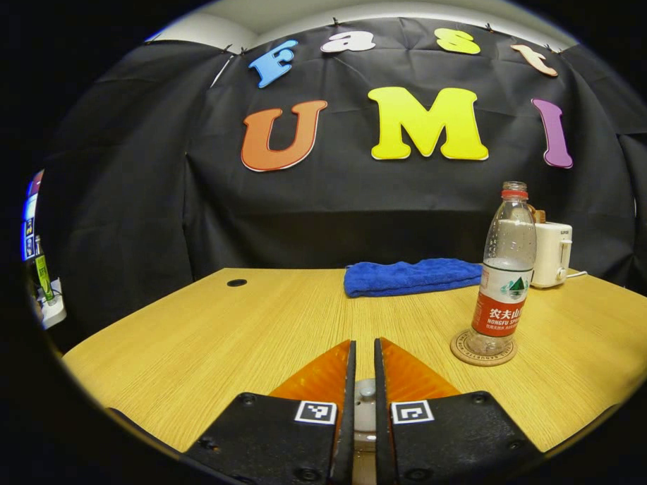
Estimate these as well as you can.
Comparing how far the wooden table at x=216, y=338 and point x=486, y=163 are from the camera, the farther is point x=486, y=163.
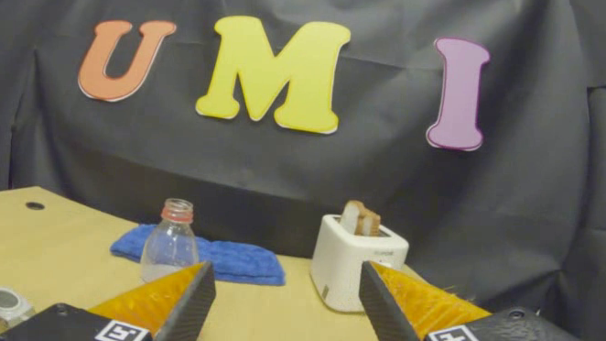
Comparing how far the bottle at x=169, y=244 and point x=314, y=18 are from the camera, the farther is point x=314, y=18.
